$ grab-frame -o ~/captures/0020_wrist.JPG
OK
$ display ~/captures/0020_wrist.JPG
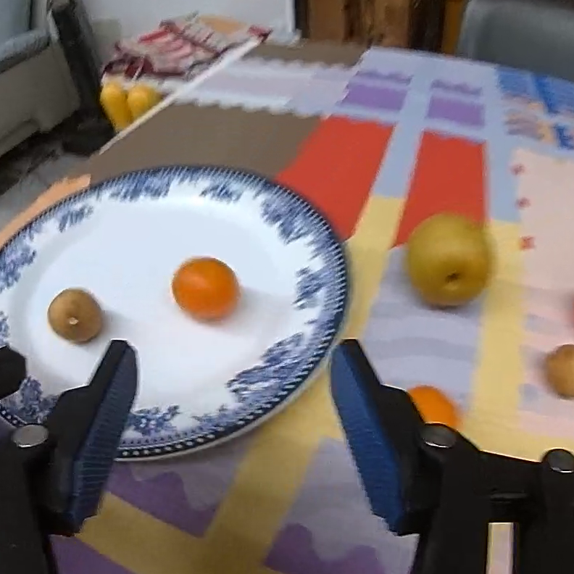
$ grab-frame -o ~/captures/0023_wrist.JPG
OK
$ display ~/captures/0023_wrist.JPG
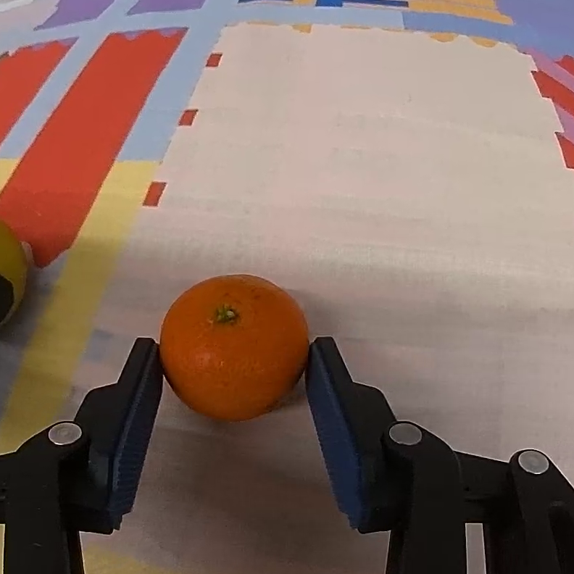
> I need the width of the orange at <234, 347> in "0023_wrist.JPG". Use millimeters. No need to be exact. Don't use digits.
Thirty-nine millimetres
